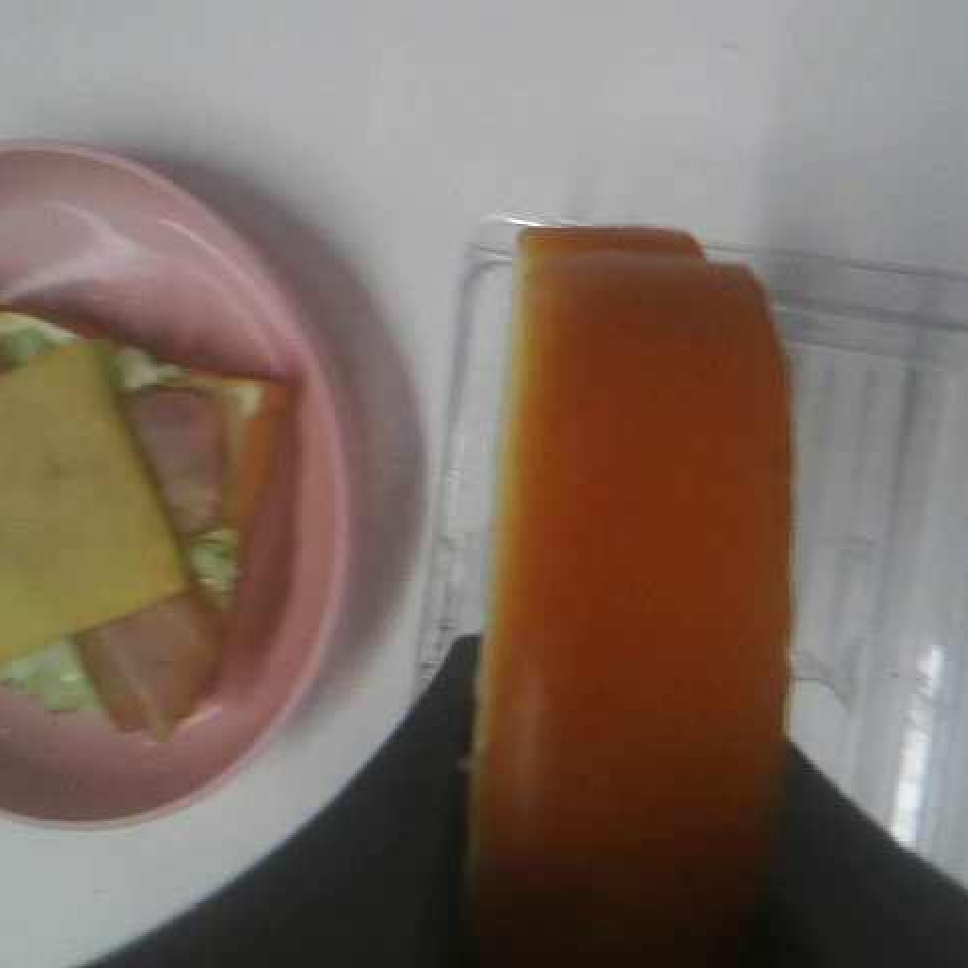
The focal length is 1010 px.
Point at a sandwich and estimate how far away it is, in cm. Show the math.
Position in the image: (99, 468)
Endpoints: (22, 689), (114, 342)
Apparent span = sqrt((114 - 22)^2 + (689 - 342)^2) = 359 px
Actual span ≈ 11.0 cm
Distance from the camera = focal length * actual span / apparent span = 1010 * 11.0 / 359 = 30.9 cm
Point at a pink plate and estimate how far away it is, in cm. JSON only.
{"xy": [63, 230], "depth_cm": 32.2}
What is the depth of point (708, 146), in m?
0.279
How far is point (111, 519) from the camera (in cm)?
29.5
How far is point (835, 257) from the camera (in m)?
0.272
